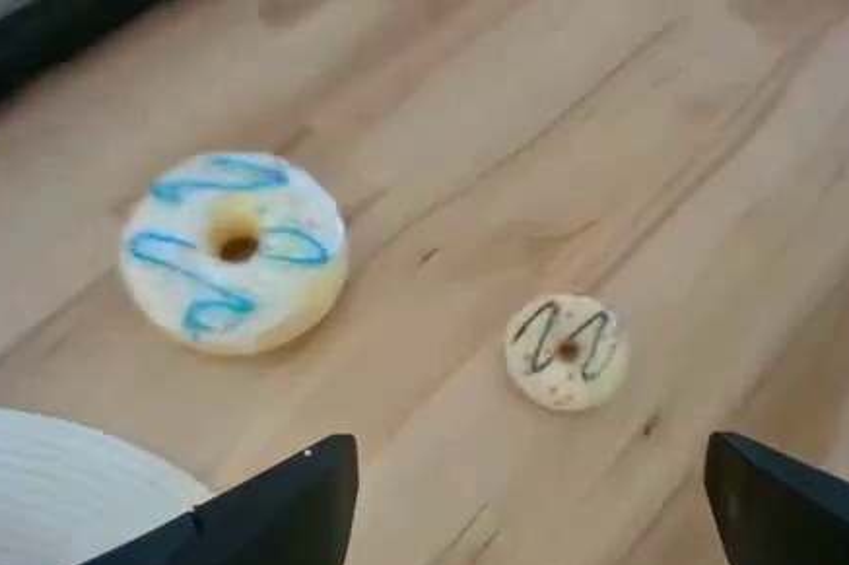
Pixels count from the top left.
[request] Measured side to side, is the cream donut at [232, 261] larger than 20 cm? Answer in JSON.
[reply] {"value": false}
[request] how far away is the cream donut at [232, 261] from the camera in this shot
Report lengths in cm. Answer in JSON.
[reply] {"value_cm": 24.1}
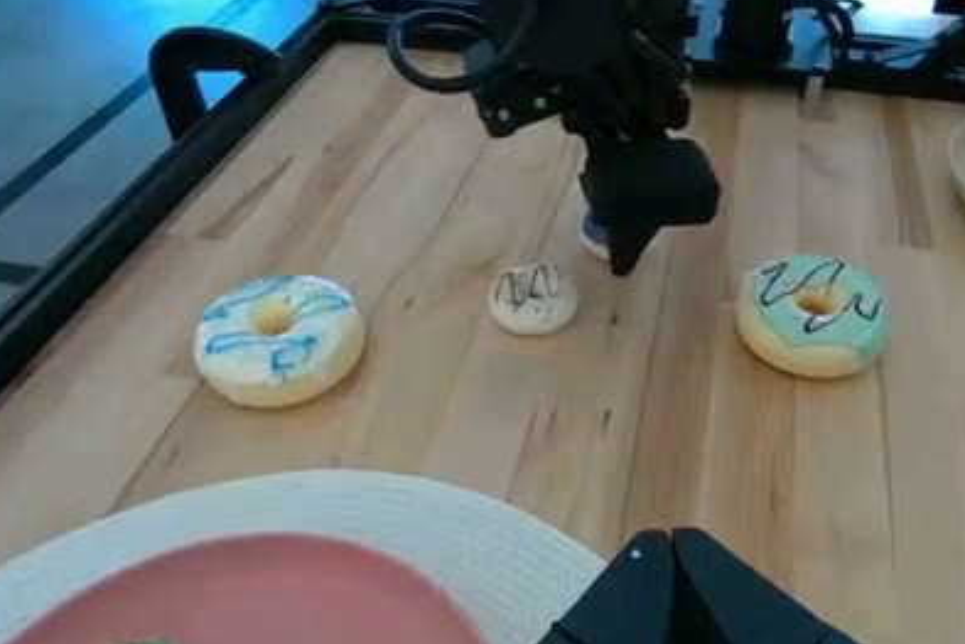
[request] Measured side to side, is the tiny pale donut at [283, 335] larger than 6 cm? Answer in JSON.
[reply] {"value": true}
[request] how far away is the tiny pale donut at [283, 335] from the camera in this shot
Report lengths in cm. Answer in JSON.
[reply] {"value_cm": 39.3}
